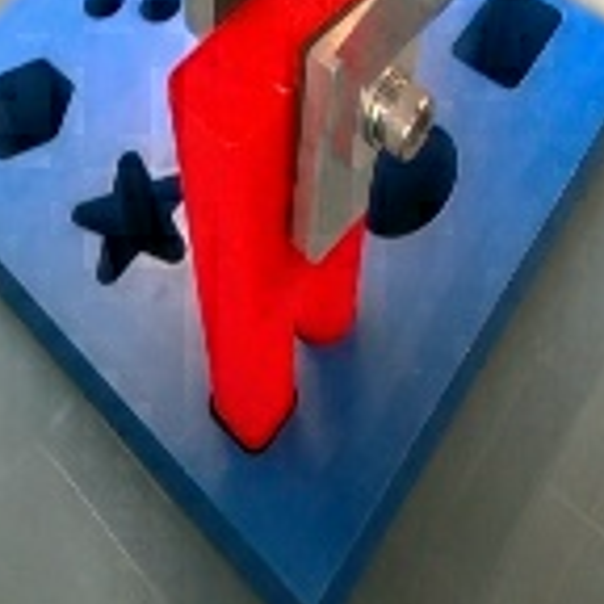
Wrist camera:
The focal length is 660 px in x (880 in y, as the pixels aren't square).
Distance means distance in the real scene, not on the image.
The spot at (x=144, y=476) lies at a distance from the spot at (x=10, y=333) of about 8 cm.
The distance from the camera to the spot at (x=375, y=341) is 21 cm.
The depth of the spot at (x=10, y=333) is 27 cm.
The camera sees the spot at (x=367, y=257) at a depth of 23 cm.
